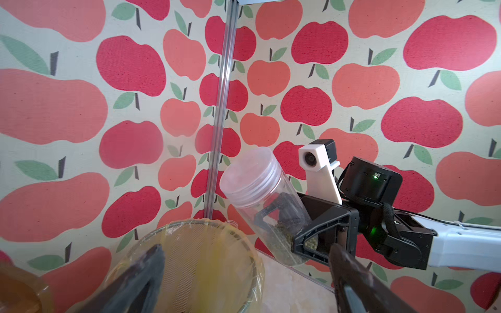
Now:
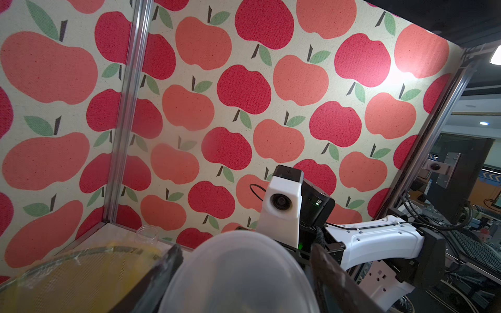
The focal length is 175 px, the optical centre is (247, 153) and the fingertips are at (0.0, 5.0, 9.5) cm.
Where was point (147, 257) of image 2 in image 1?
[226, 231]
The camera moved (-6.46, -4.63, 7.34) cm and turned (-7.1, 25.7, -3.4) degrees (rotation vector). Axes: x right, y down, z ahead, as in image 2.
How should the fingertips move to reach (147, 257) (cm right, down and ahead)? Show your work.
Same point in image 1: (226, 231)
Lens distortion: small
Without the rotation = (226, 231) rotated by (7.1, -25.7, 3.4) degrees = (134, 213)
Parallax in y = 213 - 257 = -44 px
Pixels from centre = 213 - 153 = 60 px
Depth = (focal length · move down - pixels from centre · move ahead) / parallax = (175 · (-4.63) - 60 · 7.34) / (-44) = (-810.25 - 440.4) / (-44) = -1250.65 / (-44) = 28.4 cm
Right of the camera ≈ -16.3 cm
Down from the camera ≈ 15.9 cm
From the fingertips = (right, down, depth) - fingertips = (-16.3, 15.9, 28.4) - (0.0, 5.0, 9.5) = (-16.3, 10.9, 18.9) cm
Would closing now pinch that exact spot? no
